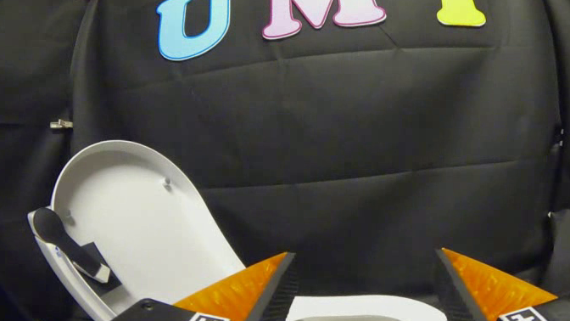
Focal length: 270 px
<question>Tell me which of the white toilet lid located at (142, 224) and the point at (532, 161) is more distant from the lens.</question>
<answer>It would be the point at (532, 161).</answer>
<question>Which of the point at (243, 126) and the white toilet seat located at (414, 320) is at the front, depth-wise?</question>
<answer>The closer one is the white toilet seat located at (414, 320).</answer>
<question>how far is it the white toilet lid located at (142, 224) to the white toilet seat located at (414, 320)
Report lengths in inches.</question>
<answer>It's about 19.0 inches.</answer>
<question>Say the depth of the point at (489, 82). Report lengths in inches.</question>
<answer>I'd say 24.1 inches.</answer>
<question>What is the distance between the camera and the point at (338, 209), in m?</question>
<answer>I'd estimate 0.795 metres.</answer>
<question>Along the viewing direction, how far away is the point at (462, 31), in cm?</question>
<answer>60.1 centimetres.</answer>
